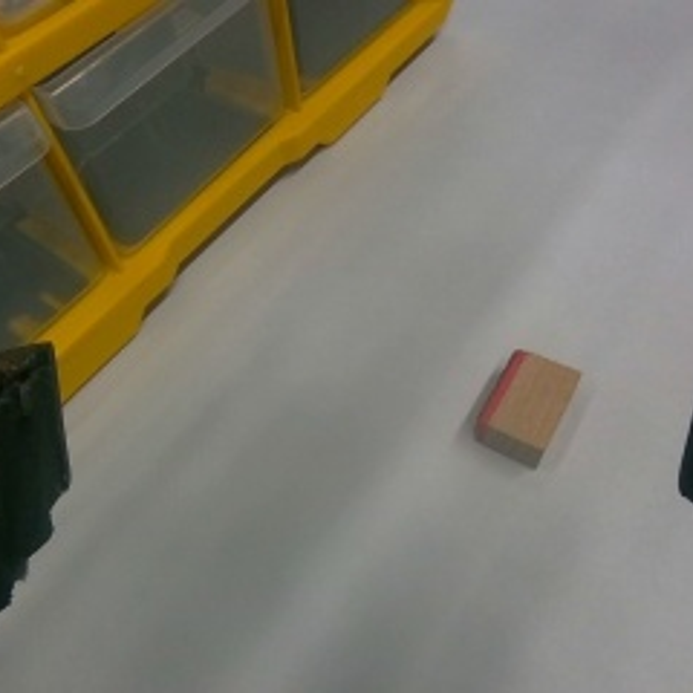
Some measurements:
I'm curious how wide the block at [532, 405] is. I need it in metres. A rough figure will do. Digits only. 0.03
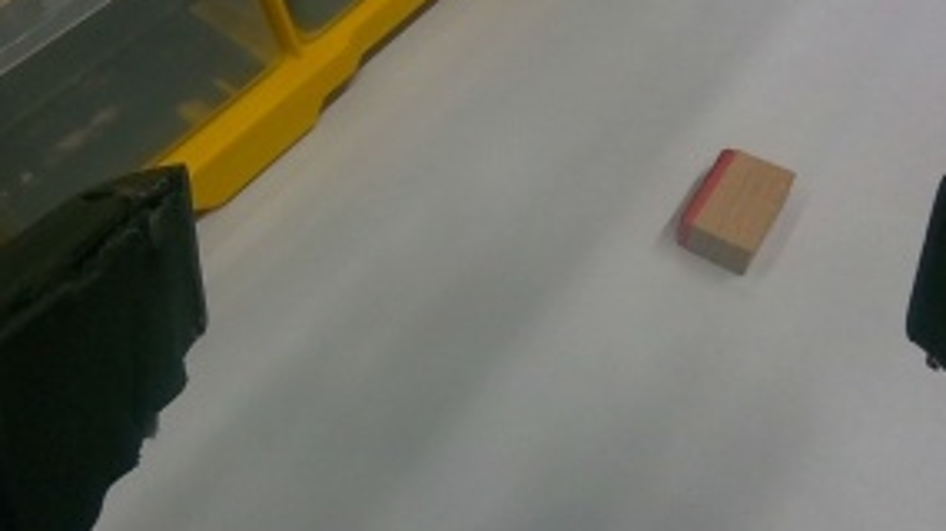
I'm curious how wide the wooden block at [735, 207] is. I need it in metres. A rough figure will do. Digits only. 0.03
